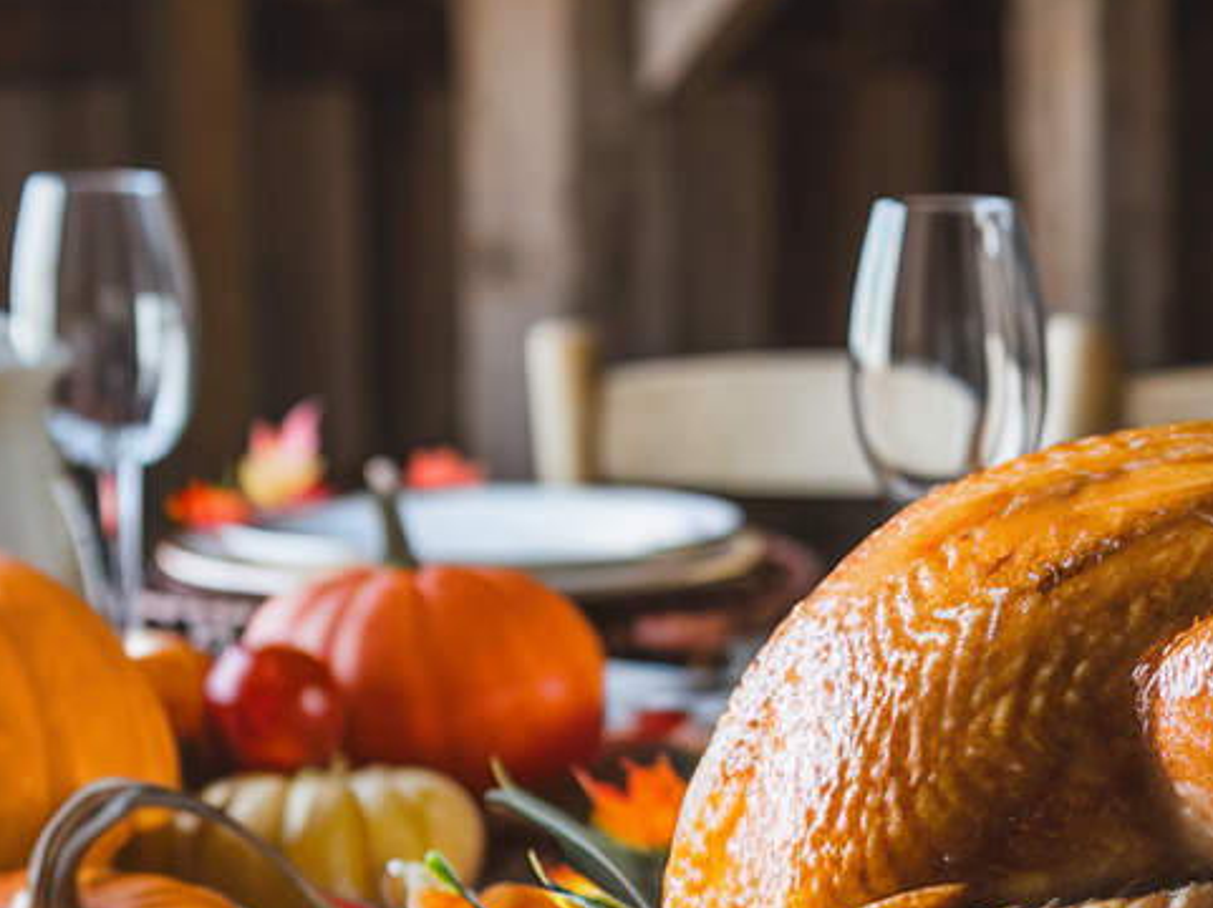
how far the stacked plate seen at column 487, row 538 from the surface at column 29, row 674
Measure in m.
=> about 0.75 meters
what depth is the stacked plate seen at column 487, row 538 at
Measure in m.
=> about 2.35 meters
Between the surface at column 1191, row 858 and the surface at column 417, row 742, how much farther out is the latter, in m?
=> about 0.53 meters
